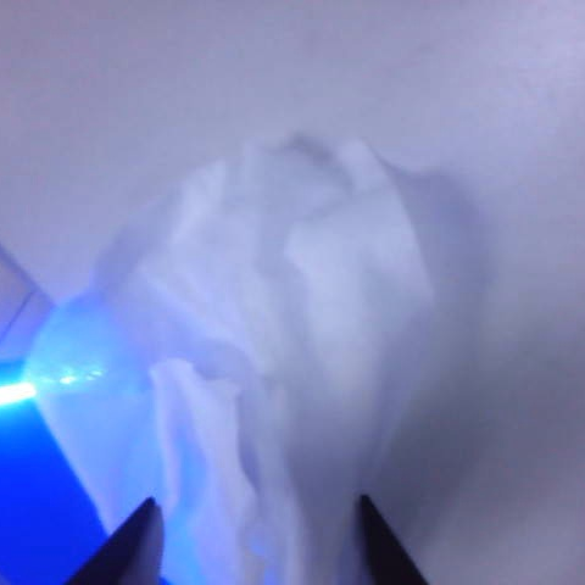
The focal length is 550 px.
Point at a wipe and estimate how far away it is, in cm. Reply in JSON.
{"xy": [280, 283], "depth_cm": 11.8}
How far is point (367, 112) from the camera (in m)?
0.127
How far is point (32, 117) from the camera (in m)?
0.155
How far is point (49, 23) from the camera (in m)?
0.151
